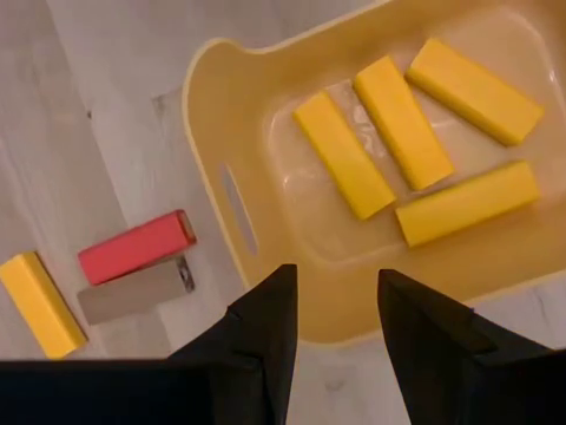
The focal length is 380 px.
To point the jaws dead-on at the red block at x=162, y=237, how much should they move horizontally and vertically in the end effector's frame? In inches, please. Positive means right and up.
[-3.9, -1.7]

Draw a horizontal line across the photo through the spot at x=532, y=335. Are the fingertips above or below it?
Above.

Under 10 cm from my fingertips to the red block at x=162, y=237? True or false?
False.

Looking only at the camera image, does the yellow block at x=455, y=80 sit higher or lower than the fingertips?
Higher.

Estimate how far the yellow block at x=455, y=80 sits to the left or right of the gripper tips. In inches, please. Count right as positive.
2.9

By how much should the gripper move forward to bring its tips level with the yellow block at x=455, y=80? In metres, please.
0.125

